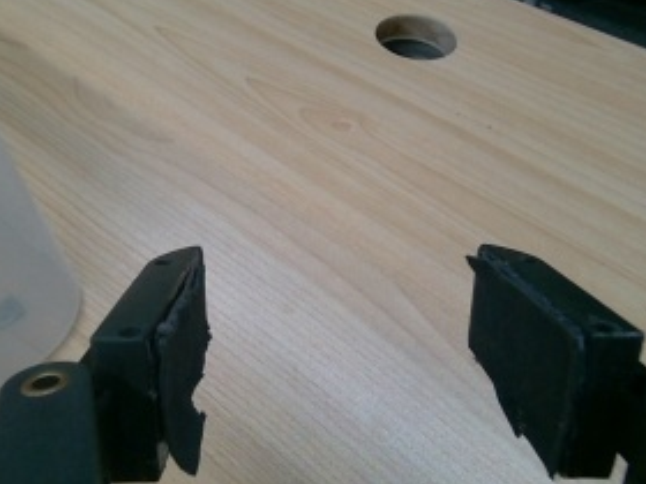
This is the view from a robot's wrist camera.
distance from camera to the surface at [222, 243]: 0.206 meters.
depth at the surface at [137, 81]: 0.265 meters.
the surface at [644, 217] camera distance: 0.232 meters.
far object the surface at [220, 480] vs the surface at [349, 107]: The surface at [349, 107].
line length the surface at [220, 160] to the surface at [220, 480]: 0.140 meters.
